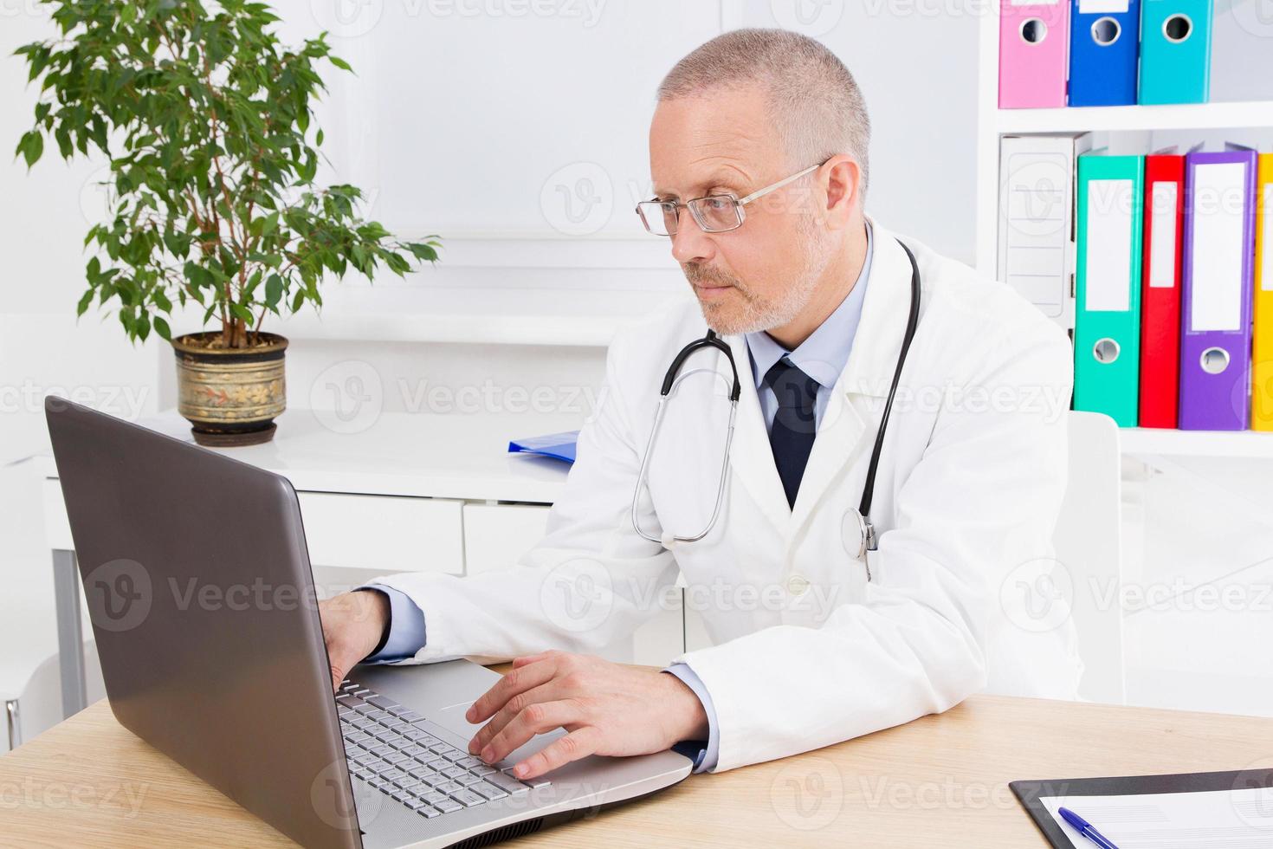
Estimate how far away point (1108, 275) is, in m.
1.74
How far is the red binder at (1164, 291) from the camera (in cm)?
172.6
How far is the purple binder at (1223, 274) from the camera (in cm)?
170.4
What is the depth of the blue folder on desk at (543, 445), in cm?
197.1
